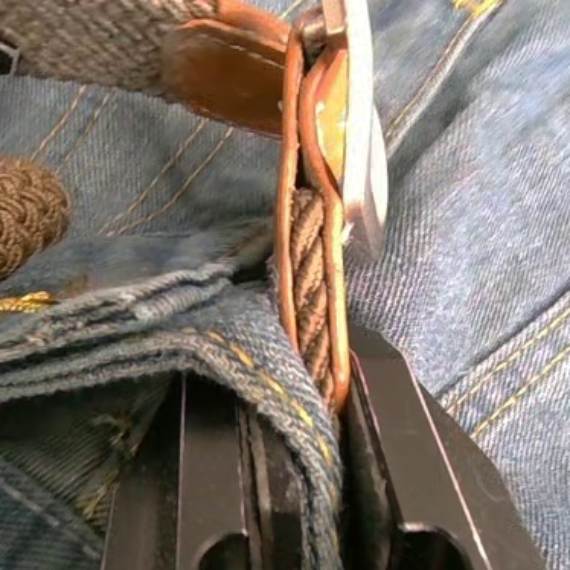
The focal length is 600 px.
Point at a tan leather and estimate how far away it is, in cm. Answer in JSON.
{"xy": [224, 61], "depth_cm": 10.3}
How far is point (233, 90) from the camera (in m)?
0.107
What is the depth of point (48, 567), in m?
0.089
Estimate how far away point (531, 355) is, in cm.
11.5
